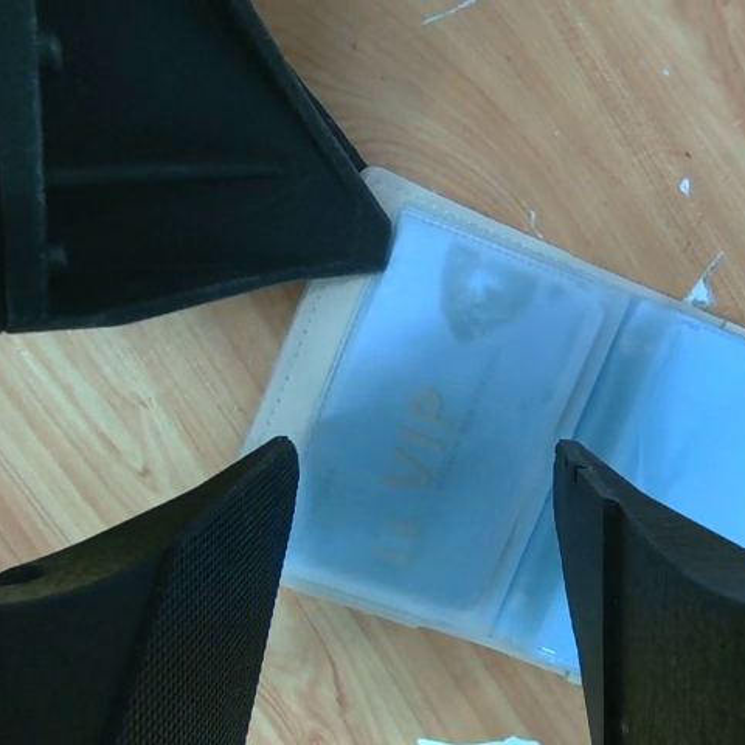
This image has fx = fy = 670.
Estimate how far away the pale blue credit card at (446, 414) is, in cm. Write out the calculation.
Physical size ≈ 9.8 cm
Opposite edges: (372, 601), (511, 254)
Apparent size = sqrt((511 - 372)^2 + (601 - 254)^2) = 374 px
Distance from the camera = focal length * physical size / apparent size = 670 * 9.8 / 374 = 17.6 cm
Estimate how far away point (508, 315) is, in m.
0.17
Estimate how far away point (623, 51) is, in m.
0.17
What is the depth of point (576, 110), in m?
0.17
